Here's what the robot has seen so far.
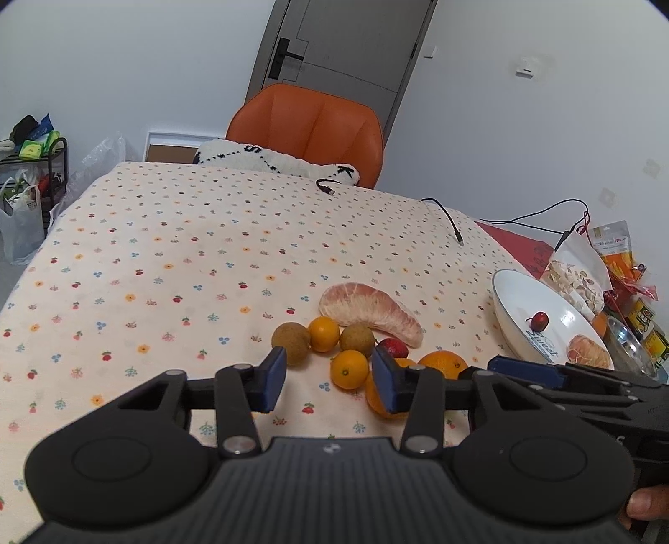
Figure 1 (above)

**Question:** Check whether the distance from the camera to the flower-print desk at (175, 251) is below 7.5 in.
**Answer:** Nope.

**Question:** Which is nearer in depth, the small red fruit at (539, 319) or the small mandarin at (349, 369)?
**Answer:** small mandarin

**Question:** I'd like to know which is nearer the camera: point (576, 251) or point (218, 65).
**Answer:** point (576, 251)

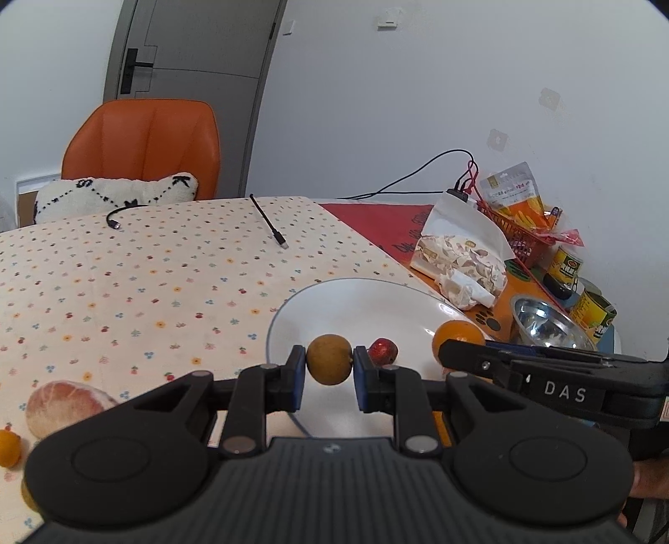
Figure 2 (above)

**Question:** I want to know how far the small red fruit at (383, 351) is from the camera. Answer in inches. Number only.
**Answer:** 9.2

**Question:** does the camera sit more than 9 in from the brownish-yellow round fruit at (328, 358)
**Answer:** Nope.

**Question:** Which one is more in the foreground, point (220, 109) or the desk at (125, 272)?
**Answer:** desk at (125, 272)

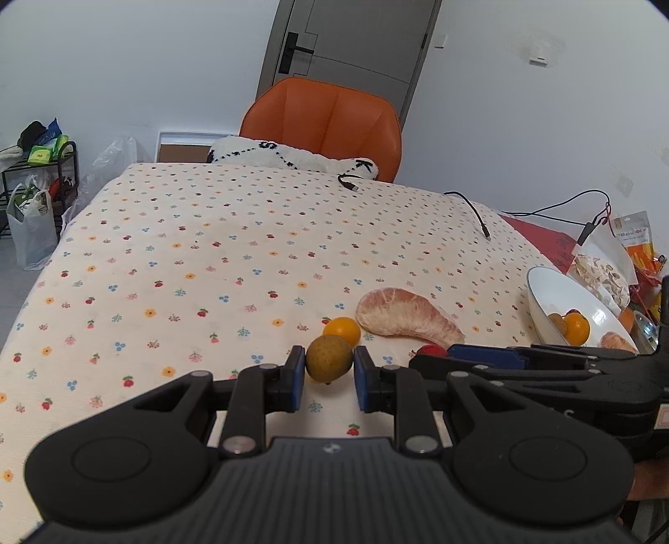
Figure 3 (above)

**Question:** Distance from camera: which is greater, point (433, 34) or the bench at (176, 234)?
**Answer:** point (433, 34)

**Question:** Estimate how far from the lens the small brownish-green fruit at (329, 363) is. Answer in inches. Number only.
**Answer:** 5.6

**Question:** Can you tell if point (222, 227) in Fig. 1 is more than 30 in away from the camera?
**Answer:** Nope.

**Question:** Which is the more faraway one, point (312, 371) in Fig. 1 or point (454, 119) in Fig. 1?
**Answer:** point (454, 119) in Fig. 1

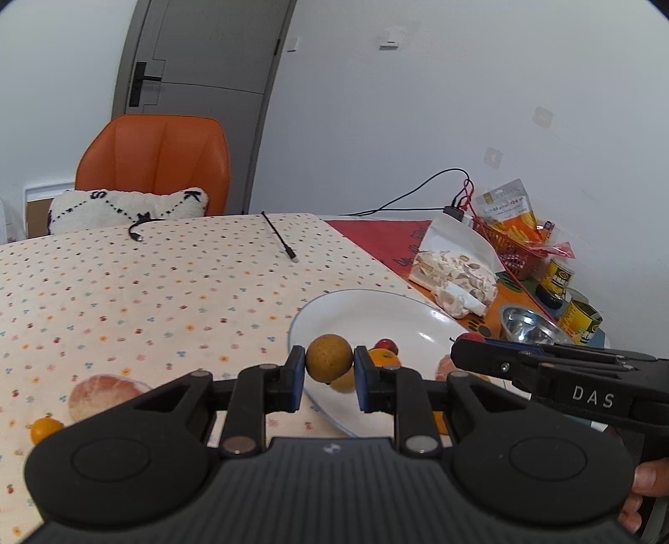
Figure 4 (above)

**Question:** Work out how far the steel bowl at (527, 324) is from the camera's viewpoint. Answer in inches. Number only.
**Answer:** 14.8

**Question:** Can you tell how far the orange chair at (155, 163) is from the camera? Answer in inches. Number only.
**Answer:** 29.3

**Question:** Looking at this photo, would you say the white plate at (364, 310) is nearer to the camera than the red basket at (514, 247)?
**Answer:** Yep.

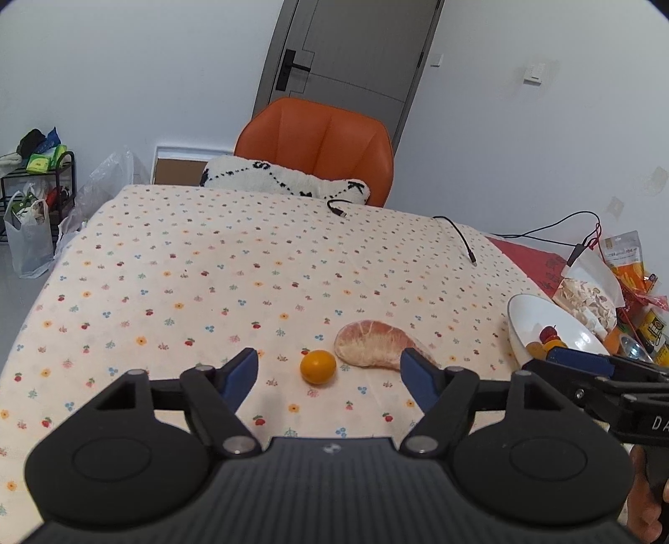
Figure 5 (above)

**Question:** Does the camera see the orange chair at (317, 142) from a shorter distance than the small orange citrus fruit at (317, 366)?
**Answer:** Nope.

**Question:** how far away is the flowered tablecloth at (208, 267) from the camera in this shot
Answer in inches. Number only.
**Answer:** 11.2

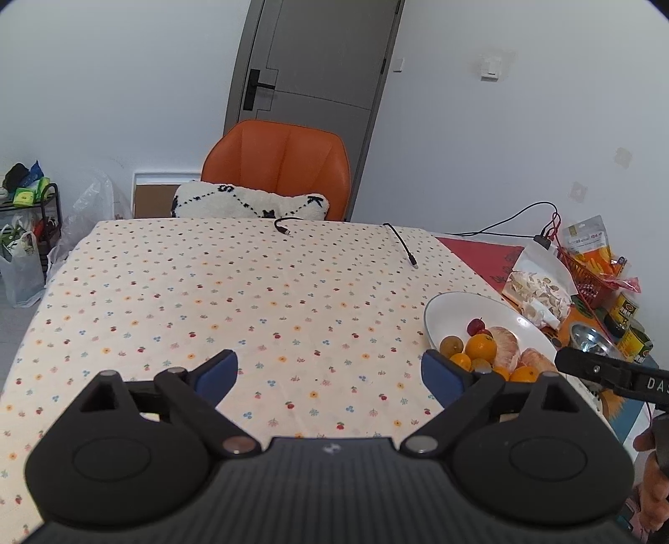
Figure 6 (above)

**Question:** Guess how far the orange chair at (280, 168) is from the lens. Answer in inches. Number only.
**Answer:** 37.6

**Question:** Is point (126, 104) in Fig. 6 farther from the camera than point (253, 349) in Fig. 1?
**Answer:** Yep.

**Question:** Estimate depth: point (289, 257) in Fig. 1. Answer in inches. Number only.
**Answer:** 11.7

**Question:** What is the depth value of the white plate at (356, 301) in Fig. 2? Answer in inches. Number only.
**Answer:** 11.1

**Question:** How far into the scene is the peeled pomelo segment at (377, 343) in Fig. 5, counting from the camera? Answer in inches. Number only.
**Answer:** 9.3

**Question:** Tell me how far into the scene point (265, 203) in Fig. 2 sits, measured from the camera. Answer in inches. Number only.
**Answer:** 20.3

